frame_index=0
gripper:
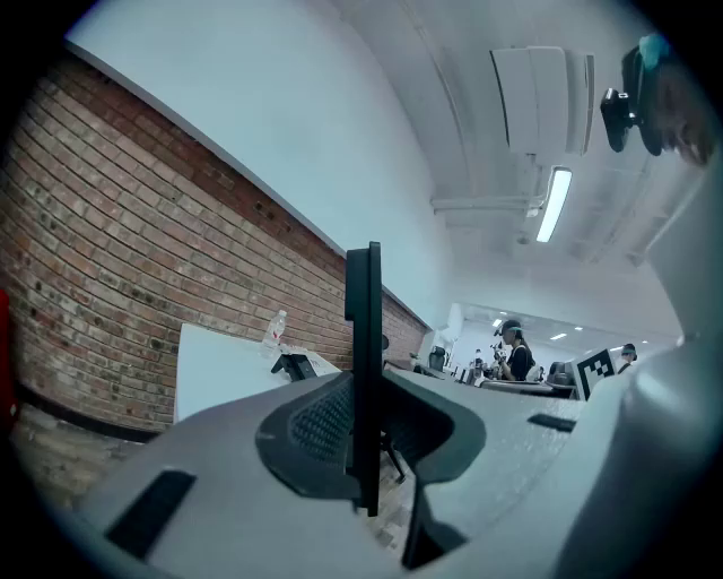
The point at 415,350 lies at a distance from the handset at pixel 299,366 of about nine feet.
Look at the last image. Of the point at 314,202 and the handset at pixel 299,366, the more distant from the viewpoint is the point at 314,202.
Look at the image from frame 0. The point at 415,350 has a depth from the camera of ten feet.
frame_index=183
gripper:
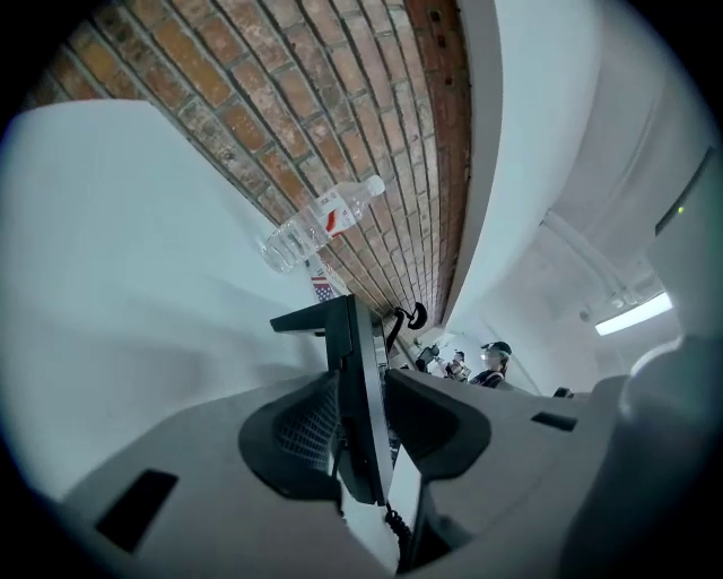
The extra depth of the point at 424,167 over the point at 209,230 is one foot.
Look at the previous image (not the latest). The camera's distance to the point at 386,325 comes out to six feet.
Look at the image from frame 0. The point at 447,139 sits five feet from the camera.
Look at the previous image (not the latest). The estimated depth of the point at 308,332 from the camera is four feet.
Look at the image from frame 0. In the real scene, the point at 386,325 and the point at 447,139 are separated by seven feet, point to point.
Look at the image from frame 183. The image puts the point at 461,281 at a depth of four feet.
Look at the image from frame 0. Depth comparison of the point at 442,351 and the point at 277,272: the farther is the point at 442,351.
